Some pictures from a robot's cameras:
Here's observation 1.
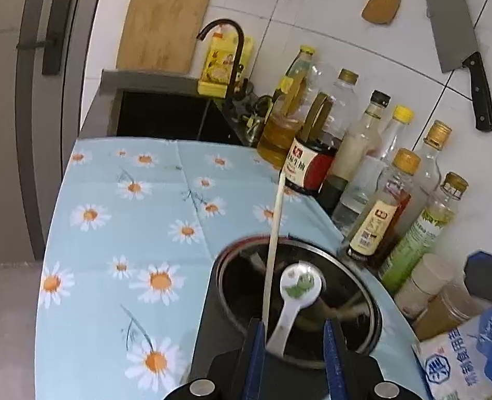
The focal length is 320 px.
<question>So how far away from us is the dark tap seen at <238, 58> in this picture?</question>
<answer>about 937 millimetres</answer>
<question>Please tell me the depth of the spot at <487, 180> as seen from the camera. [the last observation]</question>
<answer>about 354 millimetres</answer>
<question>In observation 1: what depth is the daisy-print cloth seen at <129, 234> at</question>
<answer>about 414 millimetres</answer>
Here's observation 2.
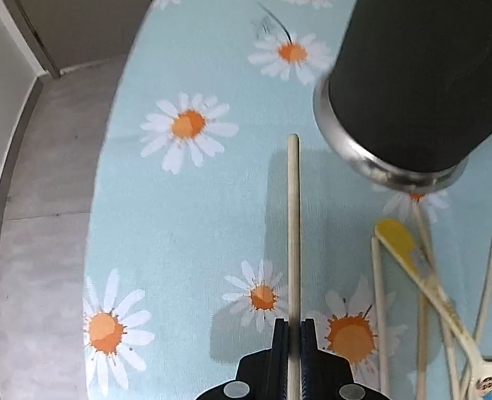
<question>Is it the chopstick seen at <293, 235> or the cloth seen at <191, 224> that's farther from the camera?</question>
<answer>the cloth</answer>
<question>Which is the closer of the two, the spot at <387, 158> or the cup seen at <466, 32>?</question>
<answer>the cup seen at <466, 32></answer>
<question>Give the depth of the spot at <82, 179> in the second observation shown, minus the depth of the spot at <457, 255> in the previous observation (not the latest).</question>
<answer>805 millimetres</answer>
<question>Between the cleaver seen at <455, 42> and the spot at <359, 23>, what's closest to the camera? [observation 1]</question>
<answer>the cleaver seen at <455, 42></answer>
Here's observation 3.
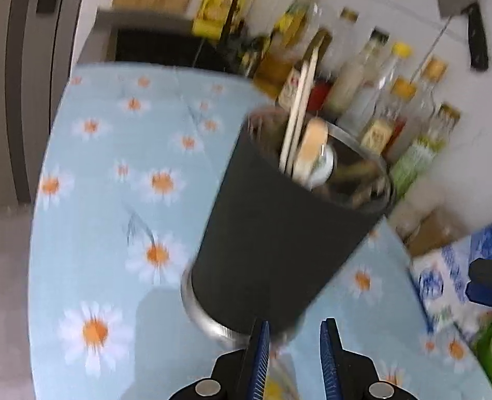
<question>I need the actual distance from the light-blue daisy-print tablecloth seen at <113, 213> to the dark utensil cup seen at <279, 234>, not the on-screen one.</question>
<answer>about 212 millimetres</answer>
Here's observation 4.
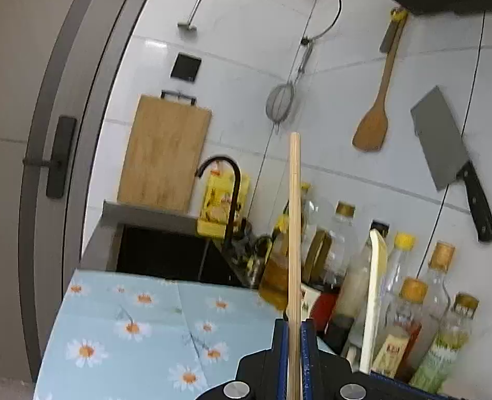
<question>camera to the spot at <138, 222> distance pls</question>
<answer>about 1025 millimetres</answer>
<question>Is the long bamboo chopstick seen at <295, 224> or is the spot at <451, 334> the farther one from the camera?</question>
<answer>the spot at <451, 334></answer>
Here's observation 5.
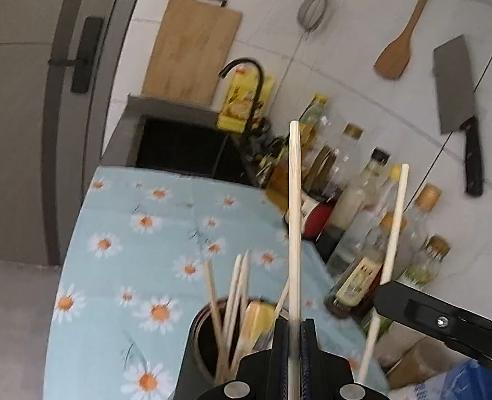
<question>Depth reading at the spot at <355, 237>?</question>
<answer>about 537 millimetres</answer>
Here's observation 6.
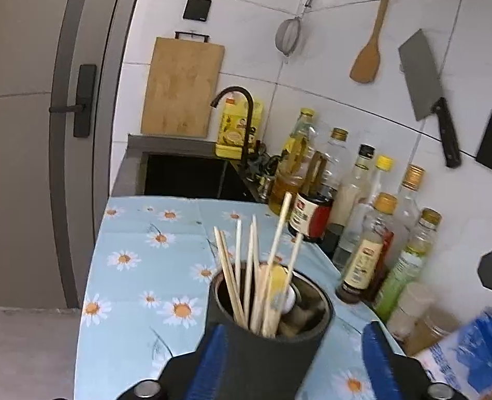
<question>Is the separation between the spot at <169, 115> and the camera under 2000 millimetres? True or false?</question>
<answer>true</answer>
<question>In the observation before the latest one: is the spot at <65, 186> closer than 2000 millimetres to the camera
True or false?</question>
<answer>true</answer>
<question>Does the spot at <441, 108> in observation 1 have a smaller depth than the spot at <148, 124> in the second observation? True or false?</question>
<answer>false</answer>
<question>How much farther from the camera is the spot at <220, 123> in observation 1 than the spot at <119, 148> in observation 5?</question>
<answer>164 millimetres</answer>
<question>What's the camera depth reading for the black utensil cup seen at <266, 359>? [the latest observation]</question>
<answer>about 216 millimetres</answer>
